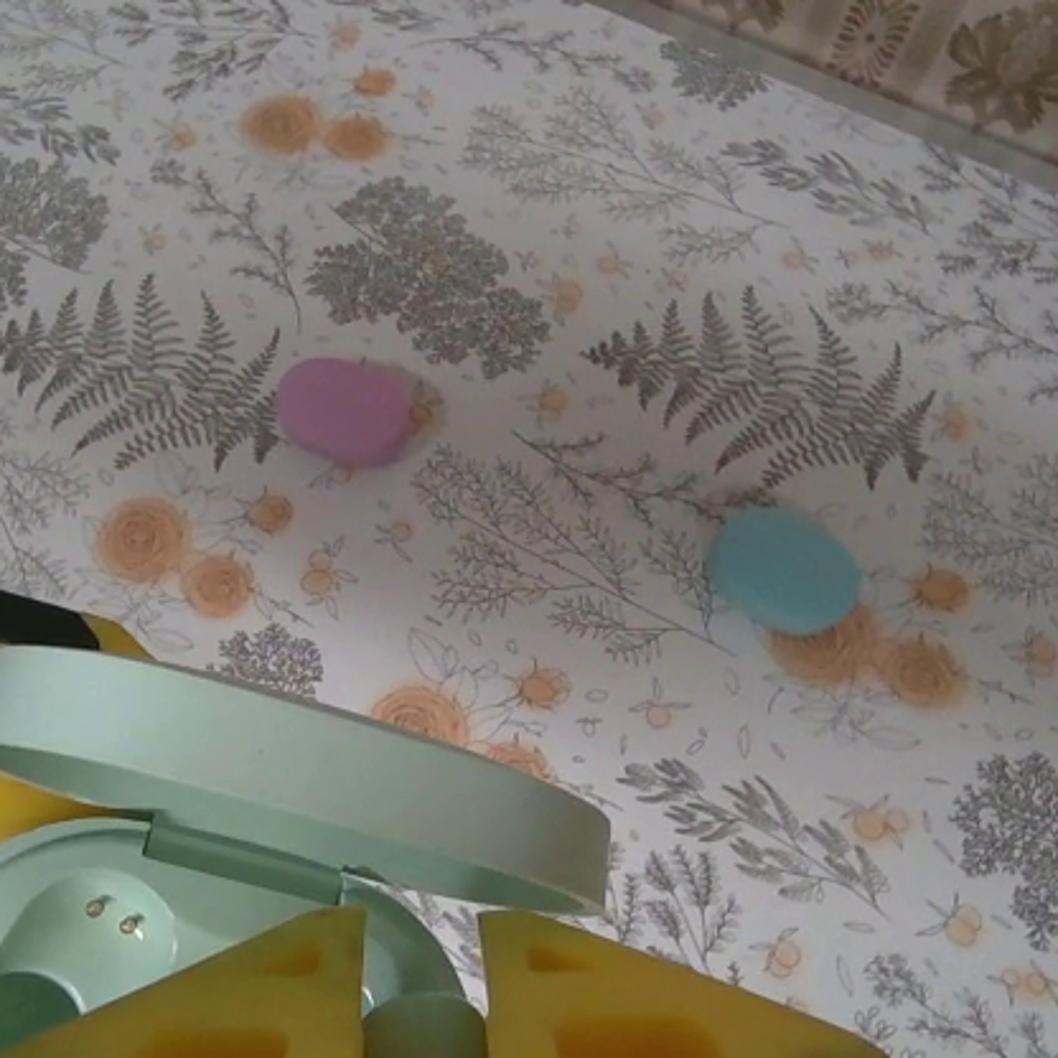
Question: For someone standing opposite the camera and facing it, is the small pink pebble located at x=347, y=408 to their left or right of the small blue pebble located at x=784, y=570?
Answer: right

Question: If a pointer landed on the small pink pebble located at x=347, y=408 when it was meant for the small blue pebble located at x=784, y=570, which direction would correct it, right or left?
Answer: right

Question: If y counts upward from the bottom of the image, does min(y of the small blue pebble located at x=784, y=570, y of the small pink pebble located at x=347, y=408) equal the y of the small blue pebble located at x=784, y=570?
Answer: yes

